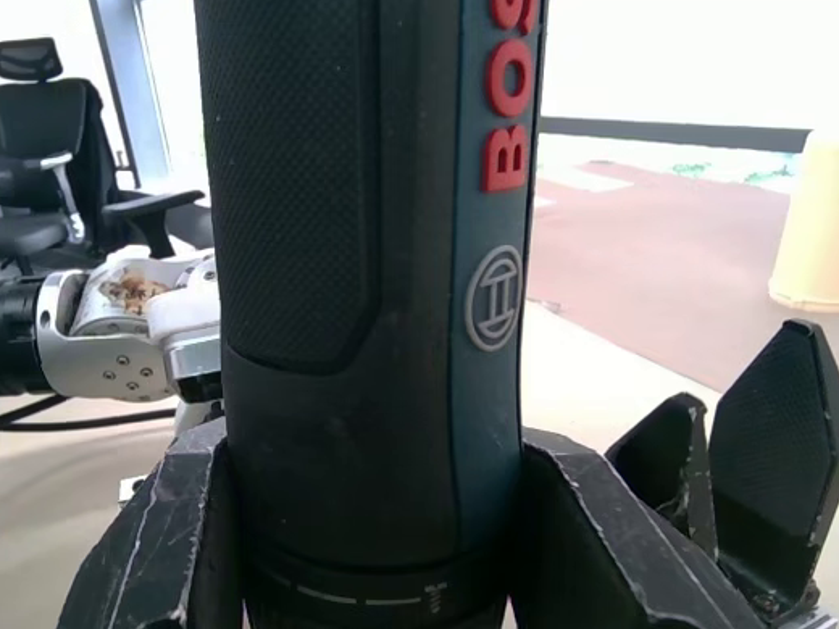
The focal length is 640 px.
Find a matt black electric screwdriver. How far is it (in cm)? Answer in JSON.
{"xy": [373, 108], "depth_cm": 5.7}
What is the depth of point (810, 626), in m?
0.157
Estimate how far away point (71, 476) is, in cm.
35.7
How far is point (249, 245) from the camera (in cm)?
6.6
